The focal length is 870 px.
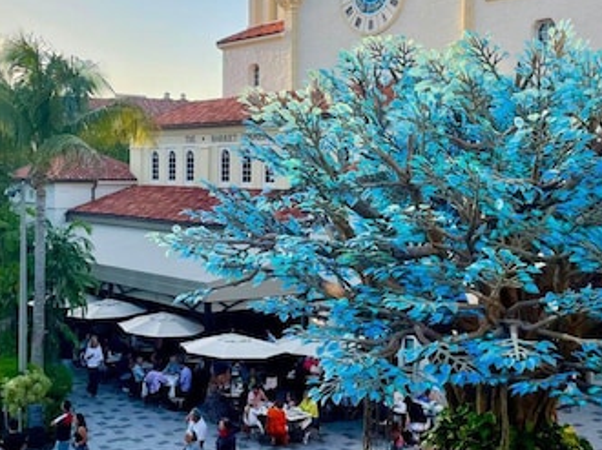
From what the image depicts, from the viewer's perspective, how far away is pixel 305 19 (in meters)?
34.0

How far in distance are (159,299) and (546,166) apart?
61.7ft

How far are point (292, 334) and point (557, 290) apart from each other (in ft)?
10.5

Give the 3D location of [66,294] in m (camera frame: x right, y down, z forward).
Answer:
(-6.35, 1.89, 23.16)

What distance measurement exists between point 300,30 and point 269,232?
23598 millimetres

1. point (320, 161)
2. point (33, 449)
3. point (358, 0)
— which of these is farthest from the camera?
point (358, 0)

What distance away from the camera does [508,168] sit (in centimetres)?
965

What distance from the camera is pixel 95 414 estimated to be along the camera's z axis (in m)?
21.3

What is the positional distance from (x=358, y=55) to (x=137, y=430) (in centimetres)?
1154

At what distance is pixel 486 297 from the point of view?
10.0m

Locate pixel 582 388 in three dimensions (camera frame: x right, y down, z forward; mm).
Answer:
(3136, 1836, 10292)

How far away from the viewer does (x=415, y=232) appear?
10269 millimetres

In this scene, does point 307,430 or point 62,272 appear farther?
point 62,272

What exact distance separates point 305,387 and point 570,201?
12.8 metres

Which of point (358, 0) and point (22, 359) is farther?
point (358, 0)

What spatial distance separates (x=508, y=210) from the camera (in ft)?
30.5

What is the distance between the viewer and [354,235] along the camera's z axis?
1133 centimetres

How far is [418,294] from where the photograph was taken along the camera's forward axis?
1036cm

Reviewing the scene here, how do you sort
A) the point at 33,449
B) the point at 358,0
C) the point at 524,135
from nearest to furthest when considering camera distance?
the point at 524,135 → the point at 33,449 → the point at 358,0

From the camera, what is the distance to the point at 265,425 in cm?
1903

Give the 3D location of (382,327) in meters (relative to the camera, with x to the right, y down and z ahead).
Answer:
(1.00, 1.28, 11.18)

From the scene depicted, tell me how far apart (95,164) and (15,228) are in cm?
492

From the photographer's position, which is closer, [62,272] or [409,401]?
[409,401]
